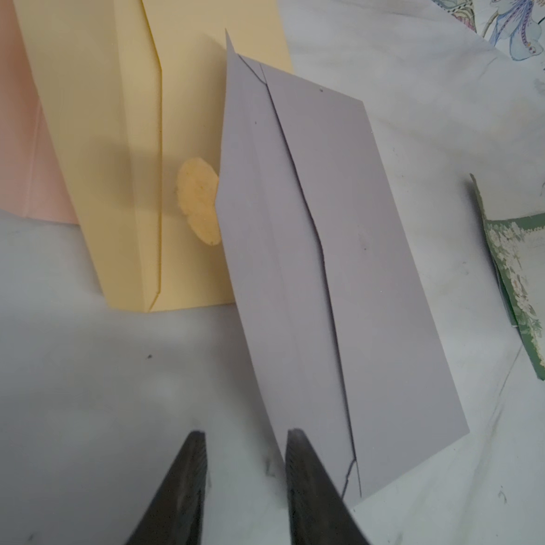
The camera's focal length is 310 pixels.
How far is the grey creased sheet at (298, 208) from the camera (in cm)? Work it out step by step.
Actual size ≈ 21.3 cm
Edge pixels: (250, 59), (388, 483)
Size in the image = √((388 - 250)² + (483 - 59)²) = 446 px
Distance from the camera = focal length × actual size / size in the image = 310 × 21.3 / 446 = 14.8 cm
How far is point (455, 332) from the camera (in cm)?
20.4
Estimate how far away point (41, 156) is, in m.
0.115
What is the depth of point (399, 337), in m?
0.175
